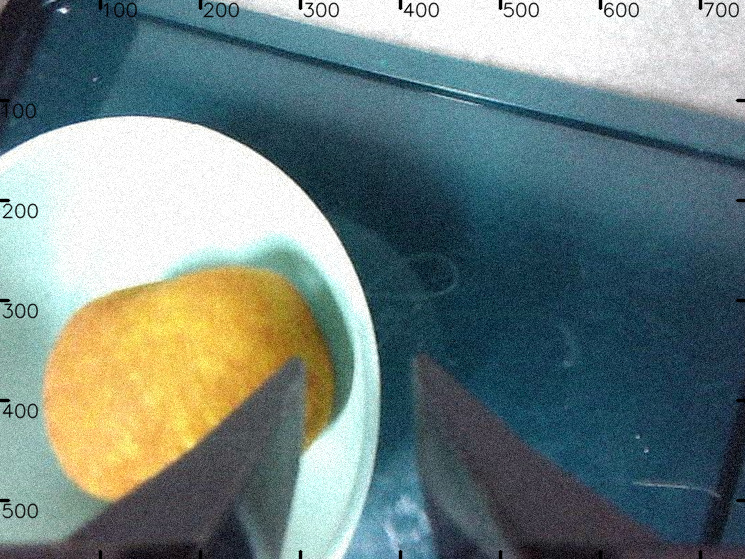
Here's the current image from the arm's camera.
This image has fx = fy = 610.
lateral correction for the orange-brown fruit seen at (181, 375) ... left: 3.9 cm
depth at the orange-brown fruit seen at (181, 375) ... 13.6 cm
